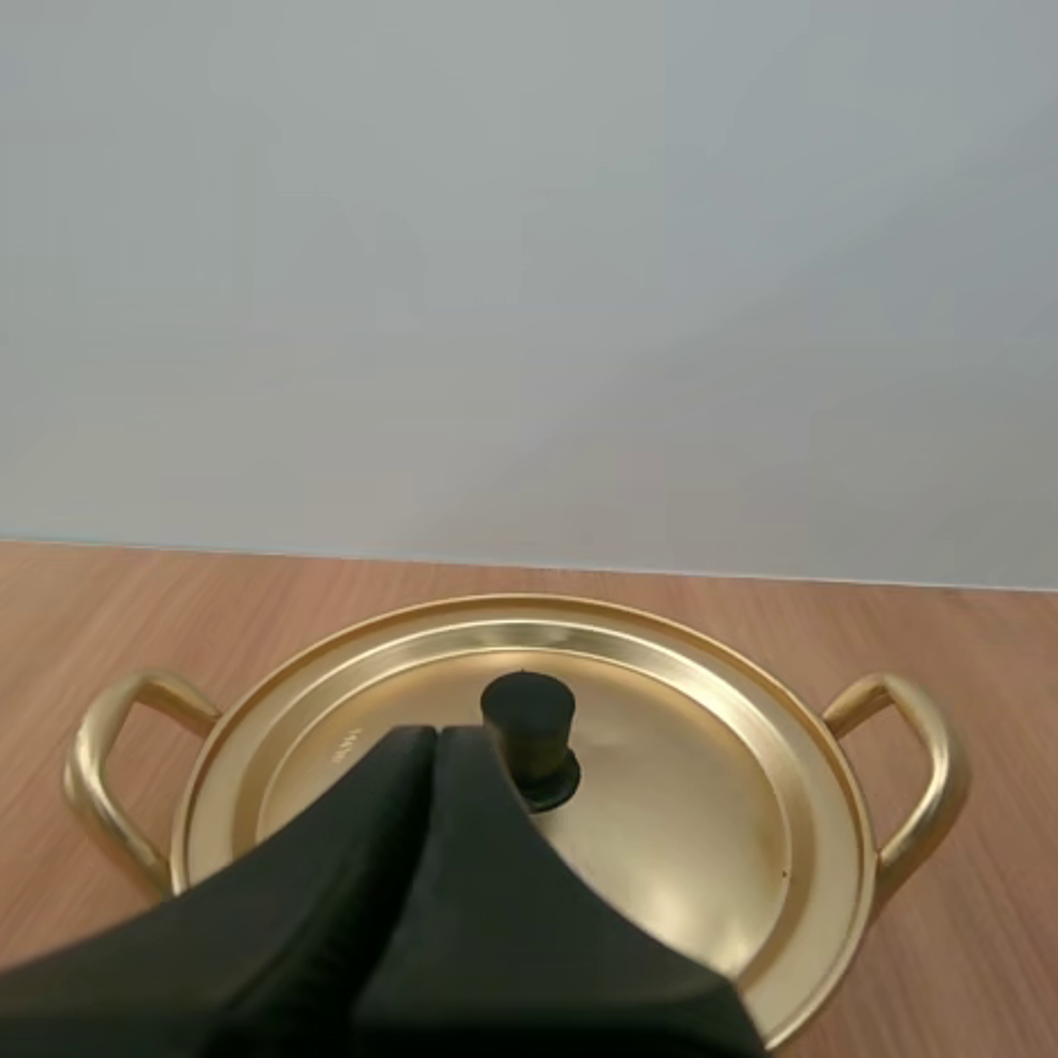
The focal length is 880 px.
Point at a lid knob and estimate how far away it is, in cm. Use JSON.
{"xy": [529, 709], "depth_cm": 20.8}
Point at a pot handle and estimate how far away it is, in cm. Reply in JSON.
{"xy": [156, 689], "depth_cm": 23.0}
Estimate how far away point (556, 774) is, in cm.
21.3
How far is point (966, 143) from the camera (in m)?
0.344
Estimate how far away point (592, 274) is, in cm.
37.6
